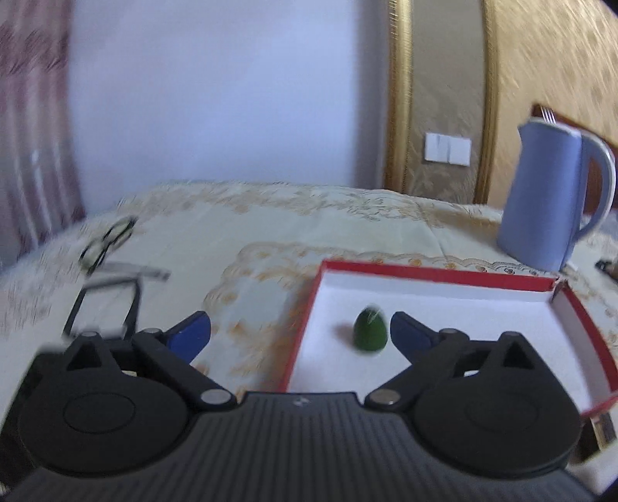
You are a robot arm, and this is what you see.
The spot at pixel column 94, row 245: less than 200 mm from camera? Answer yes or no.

no

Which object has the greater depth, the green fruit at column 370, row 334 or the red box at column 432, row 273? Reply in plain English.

The red box is the more distant one.

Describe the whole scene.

A black gripper reaches over a mottled beige counter toward a white tray with a red rim, which holds a small green object. A blue pitcher stands behind the tray on the right, near a white switch plate on the wall. Some dark items lie on the left side of the counter, with a striped curtain at the far left.

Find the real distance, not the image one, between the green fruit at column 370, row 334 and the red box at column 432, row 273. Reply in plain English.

Estimated: 118 mm.

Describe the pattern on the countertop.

Mottled beige and cream, stone-like

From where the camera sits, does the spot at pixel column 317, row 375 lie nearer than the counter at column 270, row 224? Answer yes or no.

yes

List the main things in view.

Gripper, red-rimmed tray, green object, blue pitcher, counter, wall switch plate, curtain

